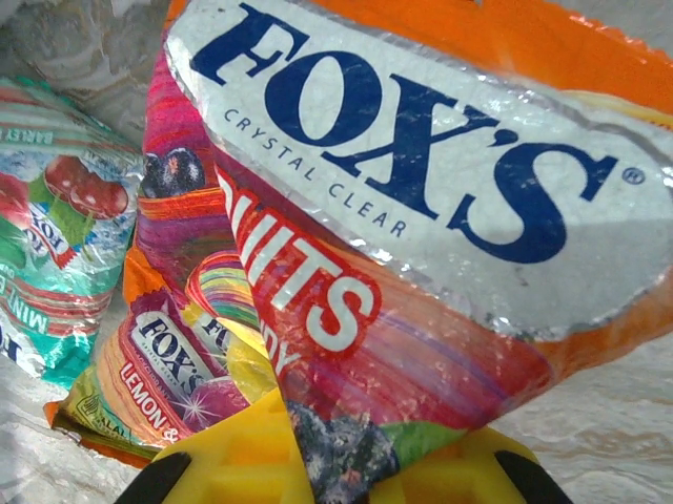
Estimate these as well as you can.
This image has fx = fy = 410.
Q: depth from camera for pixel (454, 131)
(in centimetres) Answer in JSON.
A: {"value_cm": 6.3}
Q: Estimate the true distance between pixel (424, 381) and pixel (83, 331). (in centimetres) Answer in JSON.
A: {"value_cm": 19.5}
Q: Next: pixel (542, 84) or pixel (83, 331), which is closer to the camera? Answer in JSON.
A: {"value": "pixel (542, 84)"}
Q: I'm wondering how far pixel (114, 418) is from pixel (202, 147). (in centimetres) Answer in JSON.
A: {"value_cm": 7.8}
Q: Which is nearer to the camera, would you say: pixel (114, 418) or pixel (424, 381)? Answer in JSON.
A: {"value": "pixel (424, 381)"}
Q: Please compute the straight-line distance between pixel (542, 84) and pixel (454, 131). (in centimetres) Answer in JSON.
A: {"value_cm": 1.6}
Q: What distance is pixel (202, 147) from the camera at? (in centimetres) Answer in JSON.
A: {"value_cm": 8.5}
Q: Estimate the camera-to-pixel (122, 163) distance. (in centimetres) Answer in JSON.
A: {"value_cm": 16.8}
